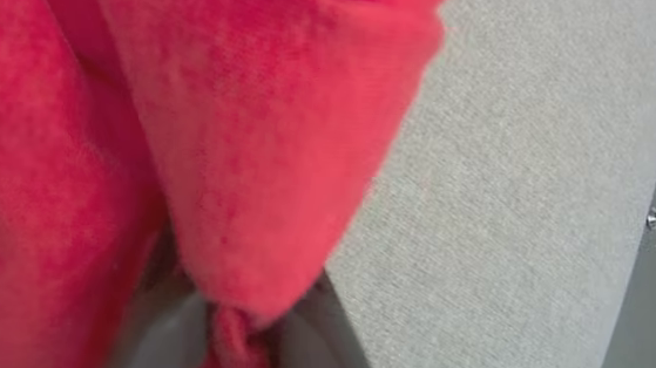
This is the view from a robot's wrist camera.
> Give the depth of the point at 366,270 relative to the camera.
About 23.0cm from the camera.
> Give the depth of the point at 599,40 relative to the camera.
About 32.3cm from the camera.
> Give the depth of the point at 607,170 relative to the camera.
About 32.8cm from the camera.
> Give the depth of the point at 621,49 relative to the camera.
About 33.8cm from the camera.
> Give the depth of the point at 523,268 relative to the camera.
About 28.6cm from the camera.
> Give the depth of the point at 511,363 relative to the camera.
About 28.6cm from the camera.
